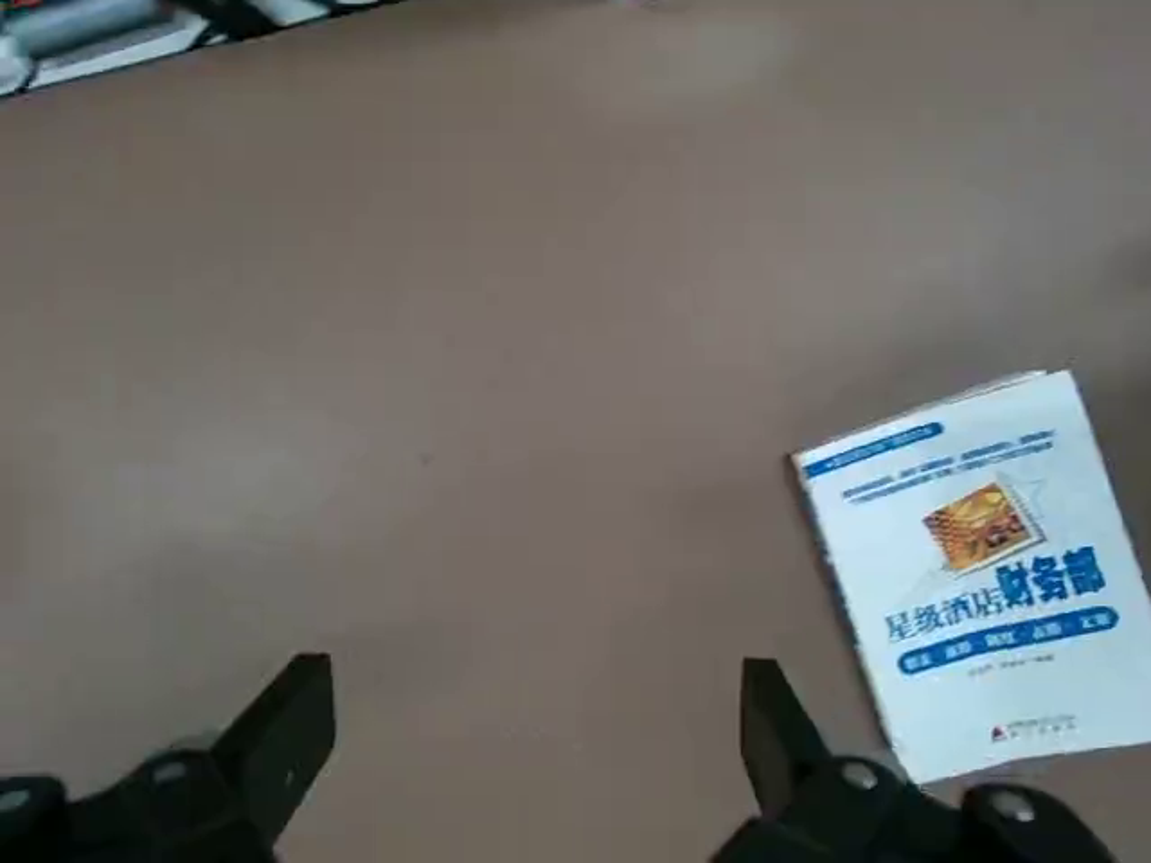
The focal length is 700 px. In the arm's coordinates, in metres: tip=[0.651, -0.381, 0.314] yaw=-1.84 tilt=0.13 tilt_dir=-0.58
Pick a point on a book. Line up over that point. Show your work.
Book: pixel (973, 534)
Going straight down, the gripper lands at: (555, 514)
Error right in the picture ≈ 0.265 m
Error up in the picture ≈ -0.011 m
Picture right, in the arm's axes = (cos(yaw), sin(yaw)) = (cos(-1.84), sin(-1.84)) = (-0.266, -0.964)
Picture up, in the arm's axes = (-sin(yaw), cos(yaw)) = (0.964, -0.266)
Move = error right × picture right + error up × picture up = 0.265 × (-0.266, -0.964) + (-0.011) × (0.964, -0.266) = (-0.081, -0.253) m
New position = tip + move = (0.651, -0.381) + (-0.081, -0.253) = (0.570, -0.634) m
Length of the move = √((-0.081)² + (-0.253)²) = 0.266 m
Already lined up (within 0.02 m)? 0.266 ≥ 0.02, so no
